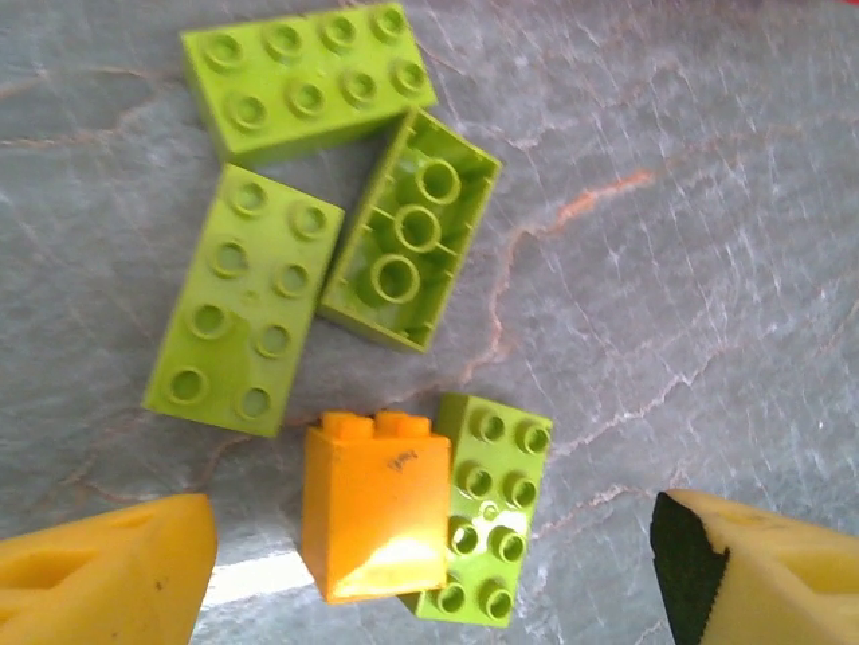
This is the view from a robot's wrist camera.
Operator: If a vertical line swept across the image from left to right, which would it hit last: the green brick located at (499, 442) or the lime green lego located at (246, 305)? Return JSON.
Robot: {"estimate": "the green brick"}
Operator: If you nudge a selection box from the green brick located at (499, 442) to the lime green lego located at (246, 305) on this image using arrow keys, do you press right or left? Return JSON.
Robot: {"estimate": "left"}
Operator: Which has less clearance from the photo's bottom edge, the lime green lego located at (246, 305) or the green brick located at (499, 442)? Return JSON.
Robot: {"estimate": "the green brick"}
